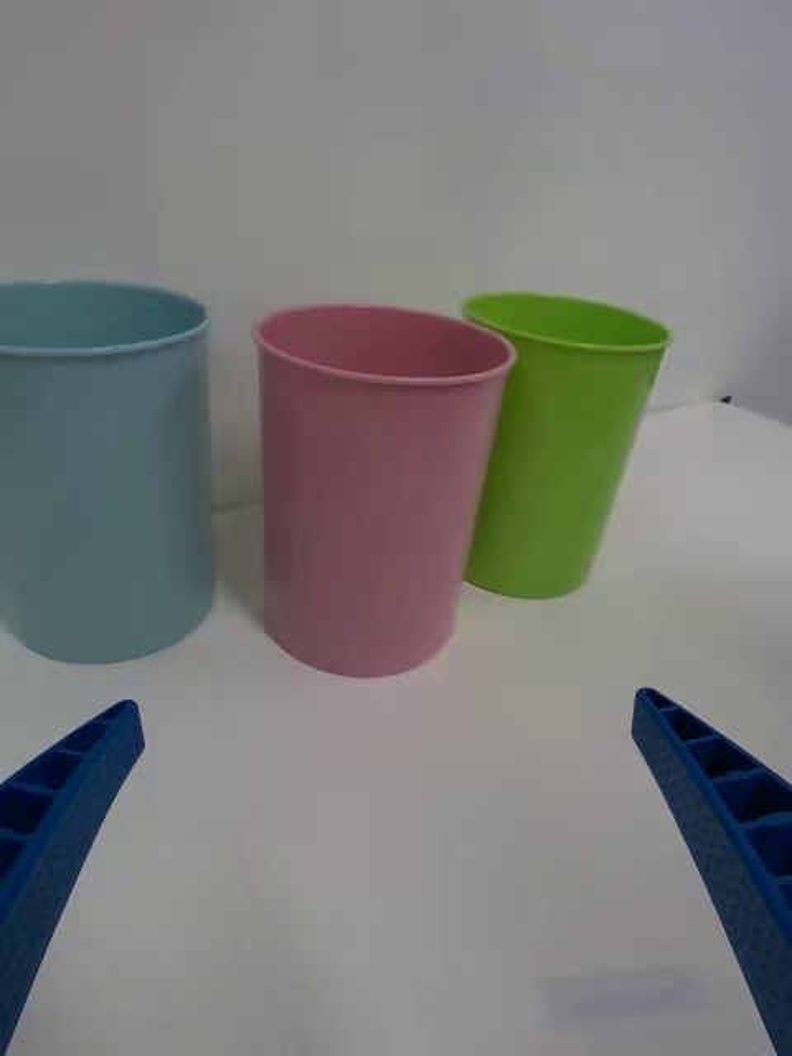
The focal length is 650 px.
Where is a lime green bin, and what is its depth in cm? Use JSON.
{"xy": [576, 393], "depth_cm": 45.9}
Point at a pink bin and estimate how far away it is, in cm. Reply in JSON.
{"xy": [375, 456], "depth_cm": 36.5}
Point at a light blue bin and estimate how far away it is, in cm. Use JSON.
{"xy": [106, 423], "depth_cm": 36.0}
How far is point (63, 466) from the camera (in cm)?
36.5
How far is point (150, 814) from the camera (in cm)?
35.8
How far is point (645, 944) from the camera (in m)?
0.312
